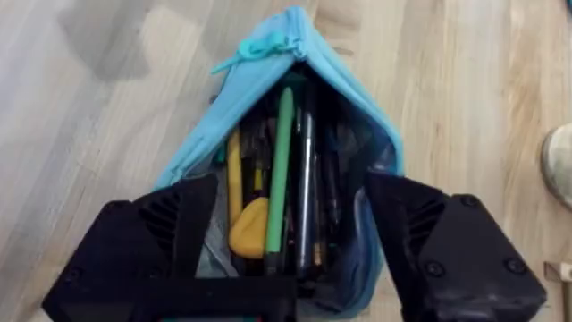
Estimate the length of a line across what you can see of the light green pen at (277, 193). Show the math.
True size ≈ 11.4 cm
Edges: (271, 257), (288, 87)
Apparent size = sqrt((288 - 271)^2 + (257 - 87)^2) = 171 px
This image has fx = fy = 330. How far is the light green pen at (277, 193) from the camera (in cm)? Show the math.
Distance = focal length * true size / apparent size = 330 * 11.4 / 171 = 22.0 cm
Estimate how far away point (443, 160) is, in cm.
31.3
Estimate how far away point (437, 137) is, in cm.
31.8
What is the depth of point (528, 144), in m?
0.346
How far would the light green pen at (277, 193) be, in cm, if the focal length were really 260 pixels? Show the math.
Distance = focal length * true size / apparent size = 260 * 11.4 / 171 = 17.3 cm
